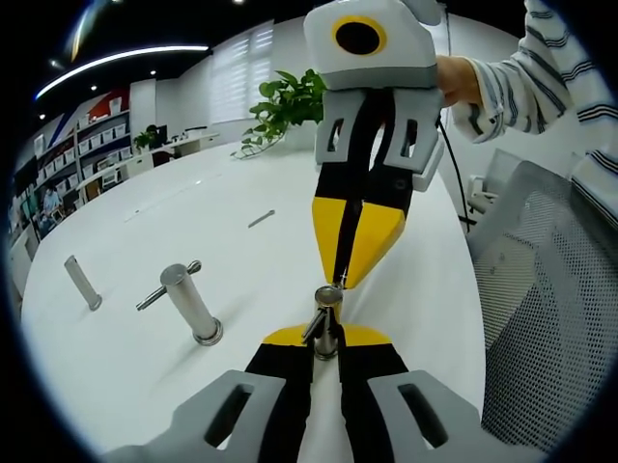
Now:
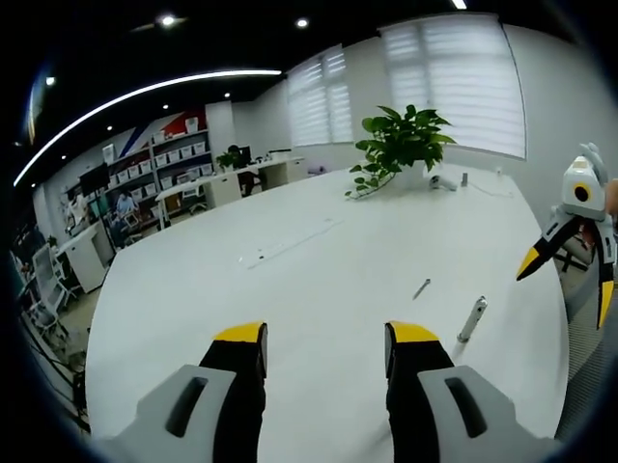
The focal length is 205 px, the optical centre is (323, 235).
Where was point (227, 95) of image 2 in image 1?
[153, 72]
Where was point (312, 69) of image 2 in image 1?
[239, 45]
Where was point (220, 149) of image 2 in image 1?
[139, 129]
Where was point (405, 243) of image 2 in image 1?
[266, 186]
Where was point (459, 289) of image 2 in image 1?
[307, 218]
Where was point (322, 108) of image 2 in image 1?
[242, 83]
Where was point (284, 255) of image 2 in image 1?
[155, 207]
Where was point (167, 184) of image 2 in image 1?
[88, 173]
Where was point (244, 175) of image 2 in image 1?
[159, 155]
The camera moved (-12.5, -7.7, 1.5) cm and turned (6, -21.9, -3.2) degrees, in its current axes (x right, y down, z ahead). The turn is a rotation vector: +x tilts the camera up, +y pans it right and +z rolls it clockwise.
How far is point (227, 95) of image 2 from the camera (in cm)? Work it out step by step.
Match in image 1: (153, 72)
Lens distortion: too large to triangulate
Depth by eye ≈ 386.4 cm
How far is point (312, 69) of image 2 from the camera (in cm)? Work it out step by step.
Match in image 1: (239, 45)
Lens distortion: too large to triangulate
Depth by eye ≈ 278.0 cm
